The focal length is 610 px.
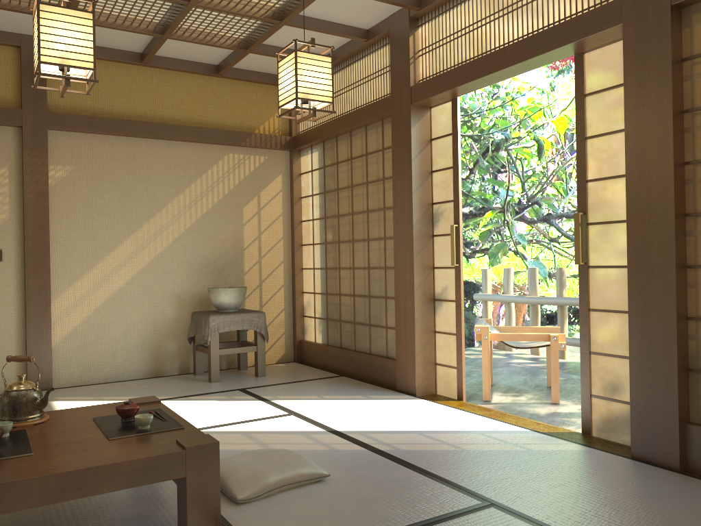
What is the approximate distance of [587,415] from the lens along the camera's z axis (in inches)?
140

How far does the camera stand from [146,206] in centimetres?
566

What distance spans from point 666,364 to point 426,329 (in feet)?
6.52

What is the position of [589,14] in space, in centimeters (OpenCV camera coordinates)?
(129, -134, 328)

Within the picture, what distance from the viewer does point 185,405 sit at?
444cm

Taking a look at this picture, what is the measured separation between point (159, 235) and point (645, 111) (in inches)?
168

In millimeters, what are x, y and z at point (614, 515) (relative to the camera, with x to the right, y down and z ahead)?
(1046, 1000, 2406)

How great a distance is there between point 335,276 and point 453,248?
1655 millimetres

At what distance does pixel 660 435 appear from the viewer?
9.76 ft

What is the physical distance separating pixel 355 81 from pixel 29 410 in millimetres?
3892

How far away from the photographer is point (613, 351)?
342 cm

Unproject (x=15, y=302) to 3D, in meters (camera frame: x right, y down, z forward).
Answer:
(-2.81, 0.33, 5.09)

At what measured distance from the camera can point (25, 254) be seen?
5069 millimetres

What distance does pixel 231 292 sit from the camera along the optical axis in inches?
216

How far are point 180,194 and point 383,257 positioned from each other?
2.12 meters

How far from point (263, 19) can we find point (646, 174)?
3051 millimetres

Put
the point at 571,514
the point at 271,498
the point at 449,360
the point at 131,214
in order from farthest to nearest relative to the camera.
1. the point at 131,214
2. the point at 449,360
3. the point at 271,498
4. the point at 571,514

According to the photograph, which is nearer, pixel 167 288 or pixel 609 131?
pixel 609 131

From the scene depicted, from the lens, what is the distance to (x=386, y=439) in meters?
3.50

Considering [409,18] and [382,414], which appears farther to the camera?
[409,18]

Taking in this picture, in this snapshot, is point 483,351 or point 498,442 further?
point 483,351

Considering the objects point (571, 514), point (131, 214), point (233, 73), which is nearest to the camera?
point (571, 514)

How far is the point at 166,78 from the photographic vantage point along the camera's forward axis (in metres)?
5.76
